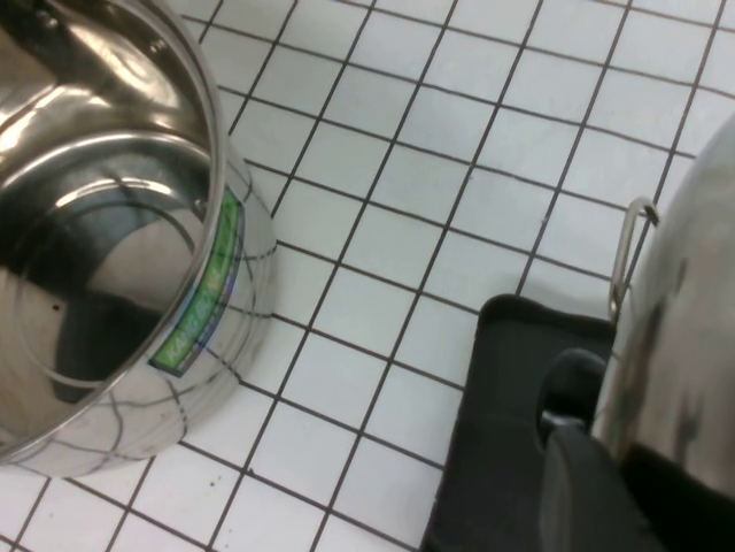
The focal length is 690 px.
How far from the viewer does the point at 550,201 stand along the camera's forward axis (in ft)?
1.271

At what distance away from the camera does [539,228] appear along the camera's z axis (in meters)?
0.383

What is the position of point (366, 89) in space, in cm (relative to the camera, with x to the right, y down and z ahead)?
(0.3, -12.8, 43.3)

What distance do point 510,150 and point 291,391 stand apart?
0.187m

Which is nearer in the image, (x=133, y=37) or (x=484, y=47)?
(x=133, y=37)

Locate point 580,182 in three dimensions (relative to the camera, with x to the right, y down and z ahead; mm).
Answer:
(123, -63, 388)

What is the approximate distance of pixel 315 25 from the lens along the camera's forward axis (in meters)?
0.457

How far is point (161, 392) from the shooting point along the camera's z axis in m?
0.298

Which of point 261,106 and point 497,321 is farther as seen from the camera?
point 261,106

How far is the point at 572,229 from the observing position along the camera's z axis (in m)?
0.379

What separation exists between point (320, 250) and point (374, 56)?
135 millimetres

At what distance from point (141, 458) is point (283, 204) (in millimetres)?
164

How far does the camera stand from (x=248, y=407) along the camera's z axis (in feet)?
1.228

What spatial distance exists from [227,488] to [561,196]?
0.241m

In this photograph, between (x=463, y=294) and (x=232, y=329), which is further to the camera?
(x=463, y=294)

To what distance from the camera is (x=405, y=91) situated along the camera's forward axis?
42.8 centimetres

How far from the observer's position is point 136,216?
419mm
